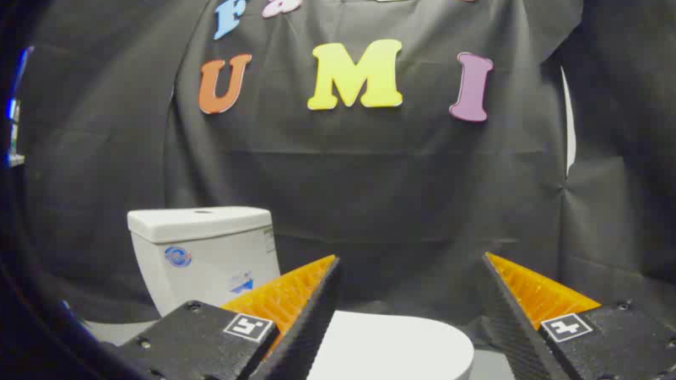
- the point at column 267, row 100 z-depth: 1184 mm
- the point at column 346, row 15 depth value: 1025 mm
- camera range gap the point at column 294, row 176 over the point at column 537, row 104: 403 mm
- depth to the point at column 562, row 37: 532 mm
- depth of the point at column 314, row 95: 1116 mm
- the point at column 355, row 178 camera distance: 1125 mm
